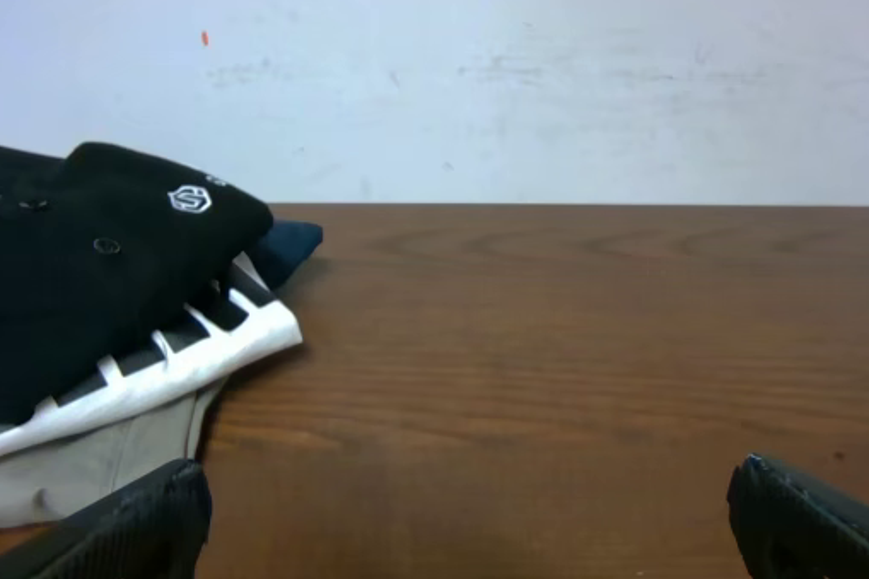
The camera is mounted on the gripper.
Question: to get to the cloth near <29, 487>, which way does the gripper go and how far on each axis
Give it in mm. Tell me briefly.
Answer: About 206 mm to the left, 124 mm down and 119 mm forward.

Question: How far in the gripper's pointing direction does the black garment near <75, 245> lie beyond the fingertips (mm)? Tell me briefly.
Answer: 201 mm from the fingertips.

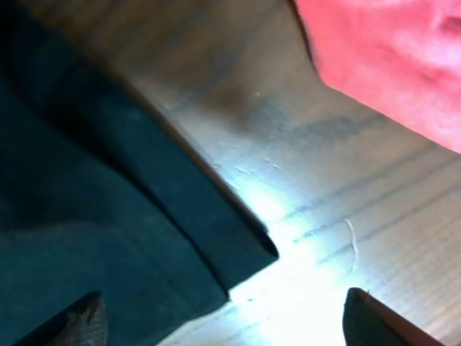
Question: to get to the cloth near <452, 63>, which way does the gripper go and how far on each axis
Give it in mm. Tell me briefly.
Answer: About 80 mm to the right, 62 mm up and 56 mm forward.

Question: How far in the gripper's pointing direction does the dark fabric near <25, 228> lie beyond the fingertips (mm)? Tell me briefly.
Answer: 37 mm from the fingertips.

